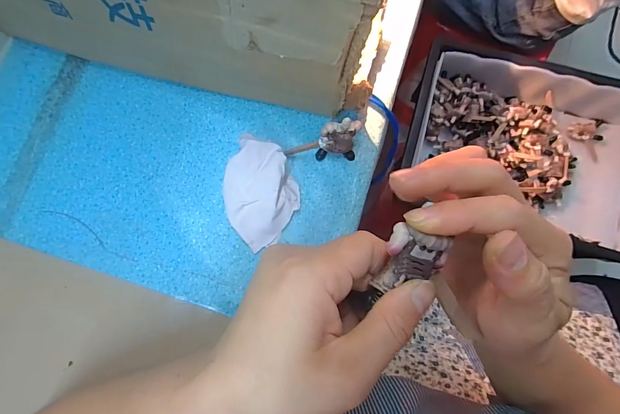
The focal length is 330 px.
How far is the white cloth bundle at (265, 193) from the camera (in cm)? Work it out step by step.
Edges: (255, 138), (255, 253)
Physical size ≈ 11.0 cm
Size in pixels = 253 − 138 = 115 px
Depth = focal length × physical size ÷ size in pixels = 330 × 11.0 ÷ 115 = 31.6 cm
